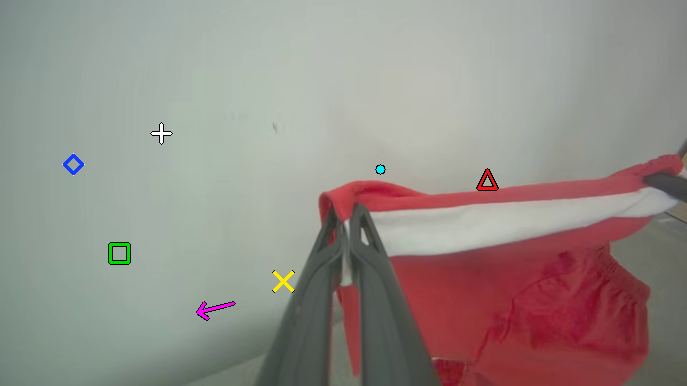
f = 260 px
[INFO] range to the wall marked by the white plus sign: 25 cm
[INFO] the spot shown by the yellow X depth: 41 cm
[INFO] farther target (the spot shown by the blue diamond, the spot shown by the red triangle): the spot shown by the red triangle
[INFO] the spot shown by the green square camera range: 29 cm
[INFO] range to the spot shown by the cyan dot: 37 cm
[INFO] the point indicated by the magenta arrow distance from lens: 37 cm
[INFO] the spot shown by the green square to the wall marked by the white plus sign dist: 15 cm
